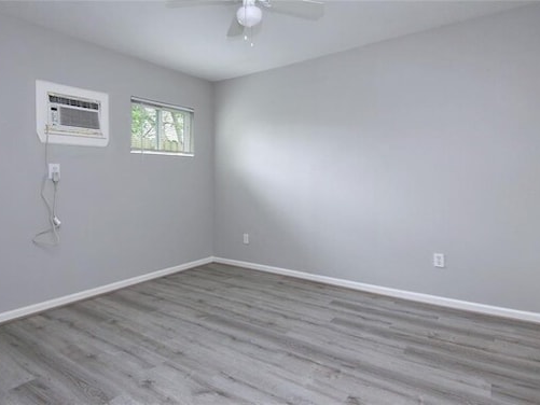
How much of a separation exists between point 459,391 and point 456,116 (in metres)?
2.11

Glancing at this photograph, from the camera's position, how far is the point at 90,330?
2540 mm

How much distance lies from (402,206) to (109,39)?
122 inches

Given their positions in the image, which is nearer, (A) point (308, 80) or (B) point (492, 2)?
(B) point (492, 2)

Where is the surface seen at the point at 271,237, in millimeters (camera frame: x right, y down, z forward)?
(7, 416, 4143)

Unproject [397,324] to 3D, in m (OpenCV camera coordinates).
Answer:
(0.96, 0.93, 2.67)

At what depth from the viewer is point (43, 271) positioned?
294cm

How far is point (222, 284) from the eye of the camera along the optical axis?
3.66 metres

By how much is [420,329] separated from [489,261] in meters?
0.85

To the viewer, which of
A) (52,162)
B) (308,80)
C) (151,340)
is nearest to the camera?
(151,340)

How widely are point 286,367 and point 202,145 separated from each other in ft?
10.2

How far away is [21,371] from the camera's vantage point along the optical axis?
78.0 inches

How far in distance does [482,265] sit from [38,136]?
3818 mm

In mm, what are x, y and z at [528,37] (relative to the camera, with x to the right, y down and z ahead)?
(1929, -1236, 2668)

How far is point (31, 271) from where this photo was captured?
2.87 meters

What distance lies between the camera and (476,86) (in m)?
2.87

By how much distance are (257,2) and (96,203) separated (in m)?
2.33

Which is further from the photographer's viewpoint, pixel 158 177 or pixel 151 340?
pixel 158 177

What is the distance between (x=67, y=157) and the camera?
3.07 meters

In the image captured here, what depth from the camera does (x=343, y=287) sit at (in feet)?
11.8

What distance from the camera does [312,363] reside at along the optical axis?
6.88ft

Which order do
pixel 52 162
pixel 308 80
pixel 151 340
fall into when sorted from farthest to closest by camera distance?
pixel 308 80 → pixel 52 162 → pixel 151 340

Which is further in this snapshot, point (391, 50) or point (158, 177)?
point (158, 177)
